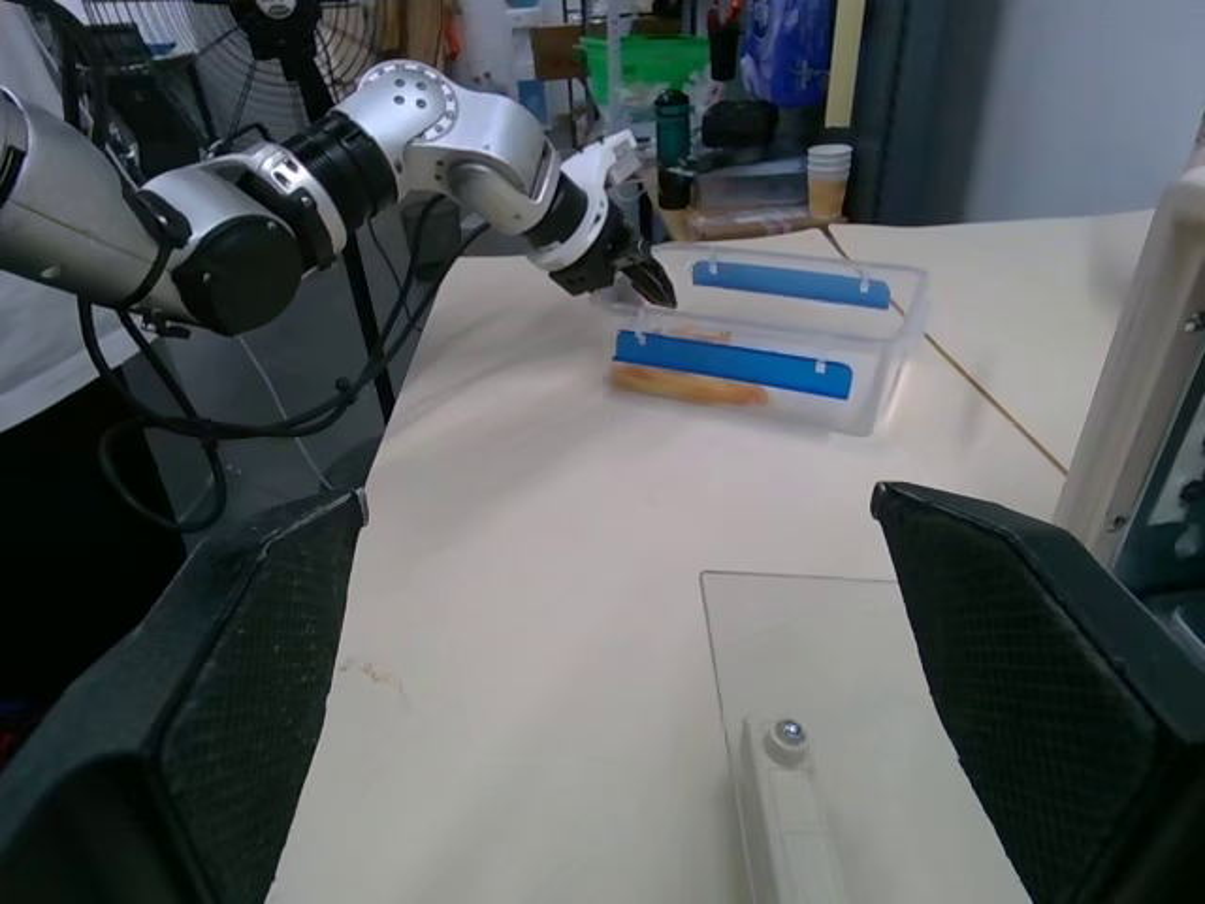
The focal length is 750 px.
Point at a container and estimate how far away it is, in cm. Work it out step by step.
Position in the image: (797, 338)
Endpoints: (619, 321), (907, 353)
Span in pixels = sqrt((907 - 619)^2 + (353 - 321)^2) = 290 px
Real span: about 16.7 cm
Distance = focal length * real span / span in pixels = 750 * 16.7 / 290 = 43.2 cm
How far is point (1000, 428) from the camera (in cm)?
43.6
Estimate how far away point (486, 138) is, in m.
0.402
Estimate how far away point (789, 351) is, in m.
0.423
